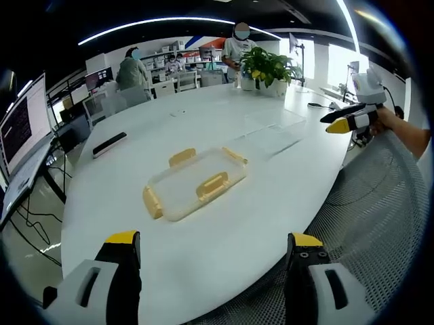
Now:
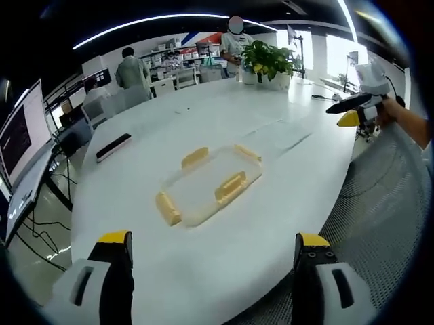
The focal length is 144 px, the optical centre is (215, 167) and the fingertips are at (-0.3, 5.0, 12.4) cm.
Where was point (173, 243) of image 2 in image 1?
[154, 236]
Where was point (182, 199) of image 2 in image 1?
[167, 195]
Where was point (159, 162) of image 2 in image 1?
[150, 161]
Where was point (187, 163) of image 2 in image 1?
[174, 162]
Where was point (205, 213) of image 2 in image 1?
[187, 209]
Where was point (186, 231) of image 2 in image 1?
[167, 225]
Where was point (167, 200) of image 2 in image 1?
[151, 195]
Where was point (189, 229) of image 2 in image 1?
[170, 223]
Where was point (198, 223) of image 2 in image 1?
[179, 218]
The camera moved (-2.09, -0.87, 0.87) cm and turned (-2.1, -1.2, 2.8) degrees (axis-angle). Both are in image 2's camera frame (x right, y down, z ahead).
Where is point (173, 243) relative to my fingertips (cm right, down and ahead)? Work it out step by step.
Same point in image 1: (154, 236)
Lens distortion: too large to triangulate
Depth by eye ≈ 17.4 cm
Right of the camera ≈ -5.8 cm
Down from the camera ≈ 10.6 cm
From the fingertips = (right, down, depth) − fingertips = (-5.8, 10.6, 17.4) − (-0.3, 5.0, 12.4) = (-5.5, 5.6, 5.0) cm
Between the fingers? no
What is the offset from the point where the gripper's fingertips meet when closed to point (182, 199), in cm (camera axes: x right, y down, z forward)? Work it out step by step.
Same point in image 1: (167, 195)
Lens distortion: too large to triangulate
Depth by eye ≈ 23.0 cm
Right of the camera ≈ -5.4 cm
Down from the camera ≈ 5.3 cm
From the fingertips = (right, down, depth) − fingertips = (-5.4, 5.3, 23.0) − (-0.3, 5.0, 12.4) = (-5.1, 0.3, 10.6) cm
Between the fingers? no
